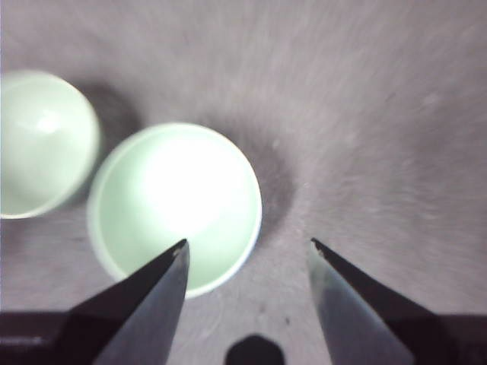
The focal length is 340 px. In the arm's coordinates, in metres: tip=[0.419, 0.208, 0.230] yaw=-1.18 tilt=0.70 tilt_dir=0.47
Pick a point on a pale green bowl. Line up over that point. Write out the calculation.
Pale green bowl: at (176, 182)
Spot straight below the gripper: (261, 285)
Gap right in the picture ≈ -0.081 m
Gap up in the picture ≈ 0.093 m
Picture right, in the arm's axes = (cos(yaw), sin(yaw)) = (cos(-1.18), sin(-1.18)) = (0.381, -0.925)
Picture up, in the arm's axes = (-sin(yaw), cos(yaw)) = (0.925, 0.381)
Move = gap right × picture right + gap up × picture up = -0.081 × (0.381, -0.925) + 0.093 × (0.925, 0.381) = (0.055, 0.110) m
New position = tip + move = (0.419, 0.208) + (0.055, 0.110) = (0.474, 0.318) m
Distance to move = √(0.055² + 0.110²) = 0.123 m
Lined up to begin with (within 0.02 m)? 0.123 ≥ 0.02, so no
